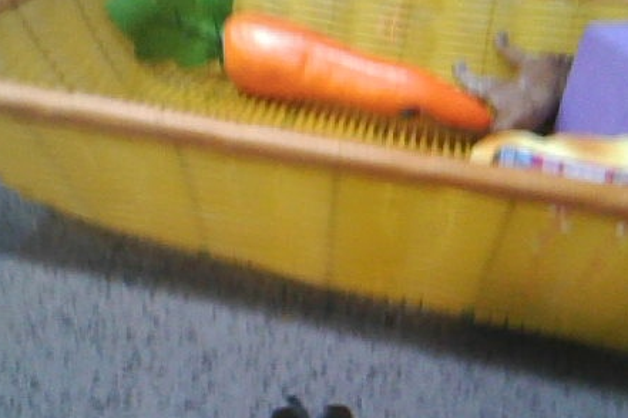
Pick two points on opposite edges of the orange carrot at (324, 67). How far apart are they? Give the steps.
Actual span ≈ 13.4 cm
Edge pixels: (222, 47), (478, 98)
Span in pixels = sqrt((478 - 222)^2 + (98 - 47)^2) = 261 px
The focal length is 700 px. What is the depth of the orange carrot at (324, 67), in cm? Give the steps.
Distance = focal length * actual span / span in pixels = 700 * 13.4 / 261 = 35.9 cm
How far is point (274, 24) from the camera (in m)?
0.36
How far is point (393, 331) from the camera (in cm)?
22.8
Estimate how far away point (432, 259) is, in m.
0.20
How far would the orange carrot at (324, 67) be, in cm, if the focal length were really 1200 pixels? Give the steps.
Distance = focal length * actual span / span in pixels = 1200 * 13.4 / 261 = 61.6 cm
